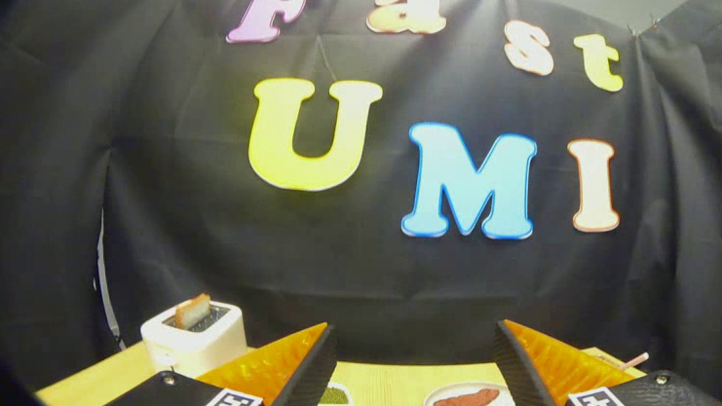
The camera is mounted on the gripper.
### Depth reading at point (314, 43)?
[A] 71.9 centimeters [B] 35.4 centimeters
[A]

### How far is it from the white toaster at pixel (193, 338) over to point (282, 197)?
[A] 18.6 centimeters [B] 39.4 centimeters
[B]

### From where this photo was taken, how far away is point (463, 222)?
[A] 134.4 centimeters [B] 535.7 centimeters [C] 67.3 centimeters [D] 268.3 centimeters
[C]

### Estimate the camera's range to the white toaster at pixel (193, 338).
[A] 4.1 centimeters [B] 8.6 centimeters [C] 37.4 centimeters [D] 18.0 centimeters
[C]

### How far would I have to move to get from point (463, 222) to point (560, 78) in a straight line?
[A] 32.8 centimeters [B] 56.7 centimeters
[B]

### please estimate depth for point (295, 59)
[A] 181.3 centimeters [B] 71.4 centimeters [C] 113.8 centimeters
[B]

